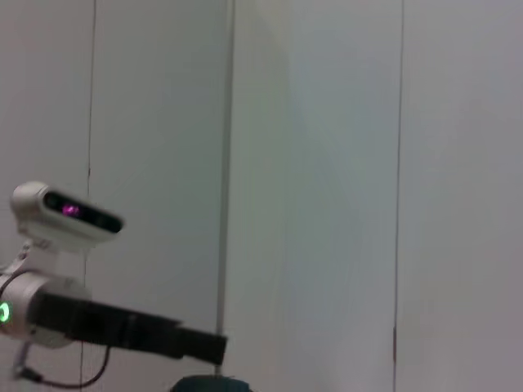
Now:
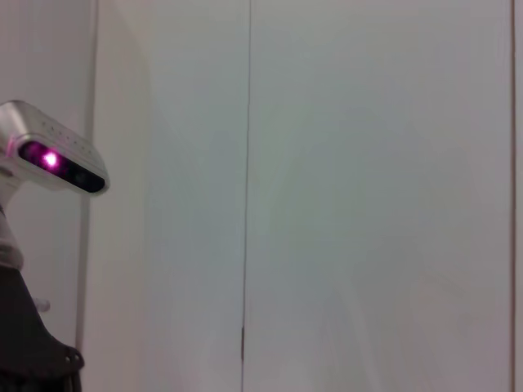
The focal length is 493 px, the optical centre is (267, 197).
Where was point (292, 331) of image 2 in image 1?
[457, 336]
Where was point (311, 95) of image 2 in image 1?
[485, 76]
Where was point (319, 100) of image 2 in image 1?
[495, 81]
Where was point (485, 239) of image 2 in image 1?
out of view
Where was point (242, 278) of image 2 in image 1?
[395, 274]
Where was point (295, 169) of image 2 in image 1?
[462, 159]
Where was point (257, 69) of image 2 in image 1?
[416, 50]
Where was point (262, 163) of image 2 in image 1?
[421, 152]
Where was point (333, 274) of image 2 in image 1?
[510, 278]
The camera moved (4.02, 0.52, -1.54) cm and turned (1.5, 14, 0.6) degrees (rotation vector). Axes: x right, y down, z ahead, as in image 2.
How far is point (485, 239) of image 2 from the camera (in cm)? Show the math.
Same point in image 1: out of view, so can't triangulate
Depth: about 39.7 cm
